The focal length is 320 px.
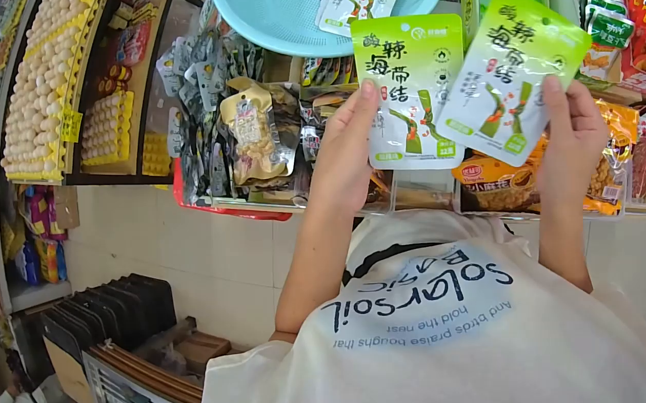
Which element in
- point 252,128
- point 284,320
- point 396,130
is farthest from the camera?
point 252,128

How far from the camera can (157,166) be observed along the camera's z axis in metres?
1.589

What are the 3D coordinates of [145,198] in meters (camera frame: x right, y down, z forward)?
(-1.192, -0.015, 1.874)

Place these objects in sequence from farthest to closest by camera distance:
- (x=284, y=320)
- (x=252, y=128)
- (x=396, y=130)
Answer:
(x=252, y=128), (x=284, y=320), (x=396, y=130)

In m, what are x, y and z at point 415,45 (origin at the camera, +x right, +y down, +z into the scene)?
(0.077, -0.139, 0.248)

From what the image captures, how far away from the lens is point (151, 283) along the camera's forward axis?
5.832 ft

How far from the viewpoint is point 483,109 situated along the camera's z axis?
24.8 centimetres

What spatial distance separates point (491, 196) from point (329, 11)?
36.8 cm

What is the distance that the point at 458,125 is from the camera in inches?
10.50

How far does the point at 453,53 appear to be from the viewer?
0.792 ft

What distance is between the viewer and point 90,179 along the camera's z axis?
130.3cm

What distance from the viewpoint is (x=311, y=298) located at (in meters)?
0.359

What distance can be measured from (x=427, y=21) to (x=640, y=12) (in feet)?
1.025

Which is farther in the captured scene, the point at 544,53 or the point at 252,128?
the point at 252,128

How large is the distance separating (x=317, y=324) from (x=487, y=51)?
11.39 inches

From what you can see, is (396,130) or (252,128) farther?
(252,128)

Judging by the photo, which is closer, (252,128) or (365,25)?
(365,25)

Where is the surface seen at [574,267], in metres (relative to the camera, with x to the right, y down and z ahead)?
(0.272, 0.075, 0.260)

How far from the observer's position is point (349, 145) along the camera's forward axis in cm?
28.1

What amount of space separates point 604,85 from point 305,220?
1.541 ft

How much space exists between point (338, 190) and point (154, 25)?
4.725 ft

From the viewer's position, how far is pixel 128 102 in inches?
46.51

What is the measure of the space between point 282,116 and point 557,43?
0.420m
